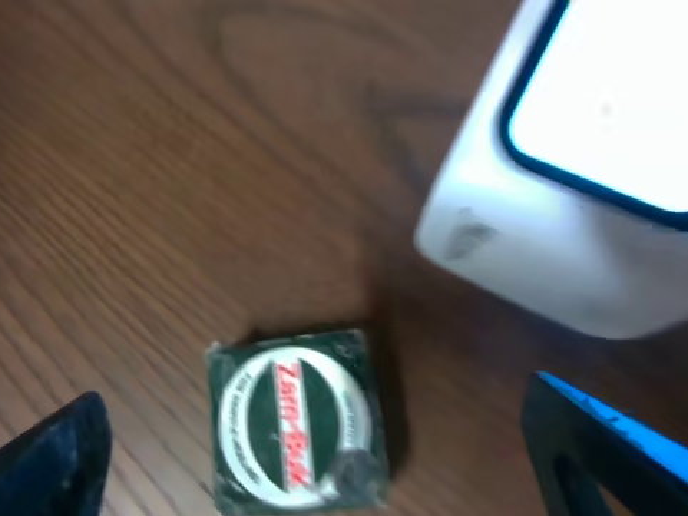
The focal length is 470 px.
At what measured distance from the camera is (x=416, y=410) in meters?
0.192

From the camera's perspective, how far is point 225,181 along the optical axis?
8.77 inches

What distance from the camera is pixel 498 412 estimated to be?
0.624 feet

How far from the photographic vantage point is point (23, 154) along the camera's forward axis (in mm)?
234

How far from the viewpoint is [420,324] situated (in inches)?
7.89

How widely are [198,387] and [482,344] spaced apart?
0.400 ft

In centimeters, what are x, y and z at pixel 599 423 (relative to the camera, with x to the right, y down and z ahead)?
(3.9, 2.6, 7.5)

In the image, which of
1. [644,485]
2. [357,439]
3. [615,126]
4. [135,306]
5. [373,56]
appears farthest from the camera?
[373,56]

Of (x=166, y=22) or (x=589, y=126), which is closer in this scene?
(x=589, y=126)

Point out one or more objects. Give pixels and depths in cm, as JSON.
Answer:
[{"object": "scanner", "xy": [608, 158], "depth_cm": 14.3}]

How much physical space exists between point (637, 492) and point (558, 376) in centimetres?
13.3

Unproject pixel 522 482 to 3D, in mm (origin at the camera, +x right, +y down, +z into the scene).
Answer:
(68, 86, 183)

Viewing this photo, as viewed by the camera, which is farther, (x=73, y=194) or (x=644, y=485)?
(x=73, y=194)

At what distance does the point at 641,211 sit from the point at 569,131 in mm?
31

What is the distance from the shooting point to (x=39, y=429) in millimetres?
74

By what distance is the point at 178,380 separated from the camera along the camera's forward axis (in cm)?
20.0

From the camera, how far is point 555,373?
19.3 centimetres

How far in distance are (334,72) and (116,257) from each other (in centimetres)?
14.2
